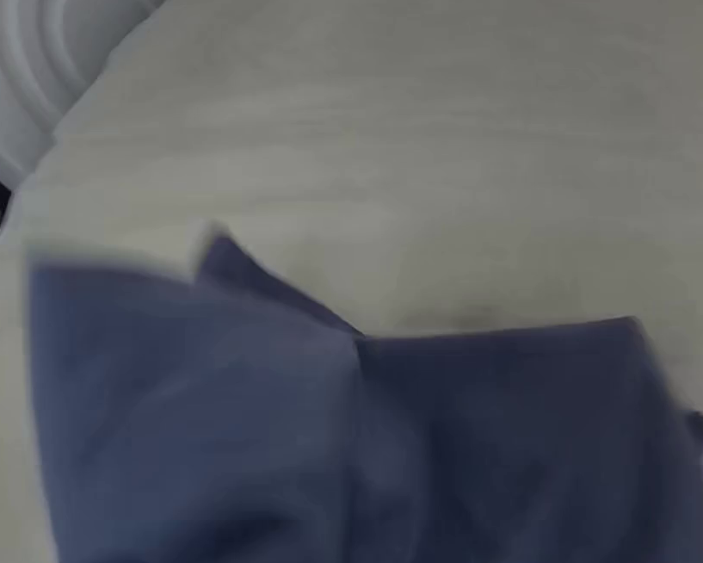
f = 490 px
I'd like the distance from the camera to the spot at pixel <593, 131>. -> 231 millimetres
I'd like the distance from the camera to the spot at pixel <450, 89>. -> 274 millimetres
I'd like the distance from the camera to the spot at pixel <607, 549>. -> 126 millimetres
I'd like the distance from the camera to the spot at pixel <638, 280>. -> 182 millimetres
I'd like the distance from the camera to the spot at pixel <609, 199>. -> 206 millimetres
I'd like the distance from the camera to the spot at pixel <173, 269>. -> 253 millimetres
